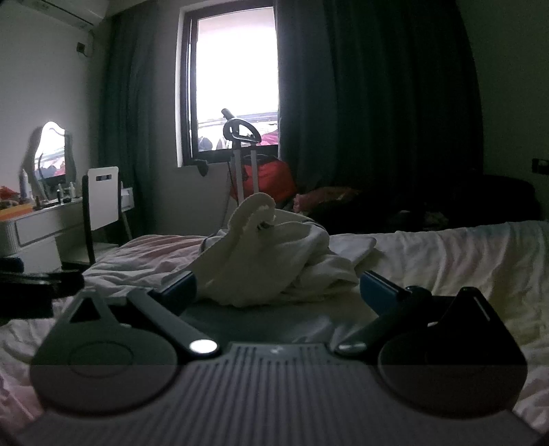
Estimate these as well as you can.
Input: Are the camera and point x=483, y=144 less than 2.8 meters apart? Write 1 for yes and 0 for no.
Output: 1
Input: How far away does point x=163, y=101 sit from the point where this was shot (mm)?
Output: 1751 millimeters.
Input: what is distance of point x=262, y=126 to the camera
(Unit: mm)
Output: 1856 millimeters.
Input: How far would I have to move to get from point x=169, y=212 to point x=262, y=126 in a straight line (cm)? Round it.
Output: 99 centimeters.
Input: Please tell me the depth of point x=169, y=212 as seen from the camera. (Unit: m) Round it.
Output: 1.89 meters.
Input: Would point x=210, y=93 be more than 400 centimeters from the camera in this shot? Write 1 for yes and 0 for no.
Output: 0
